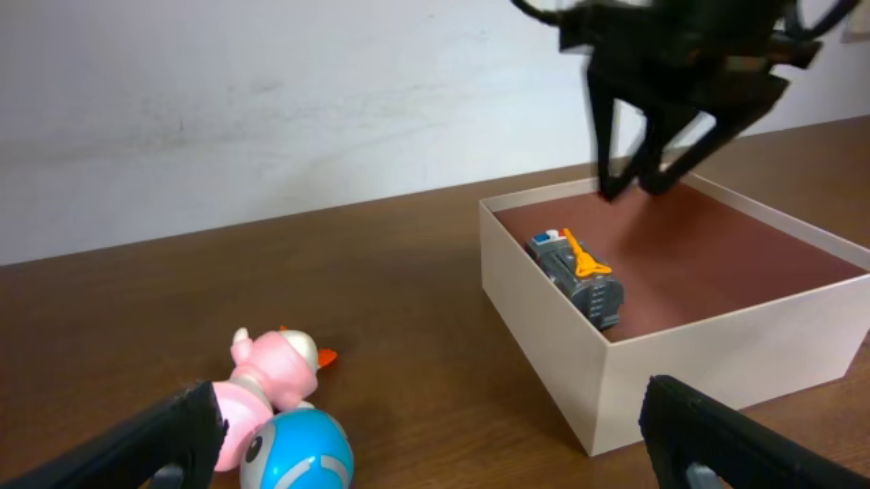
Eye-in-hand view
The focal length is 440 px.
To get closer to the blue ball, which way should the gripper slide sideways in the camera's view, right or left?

Left

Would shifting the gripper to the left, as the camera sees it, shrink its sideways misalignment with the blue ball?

Yes

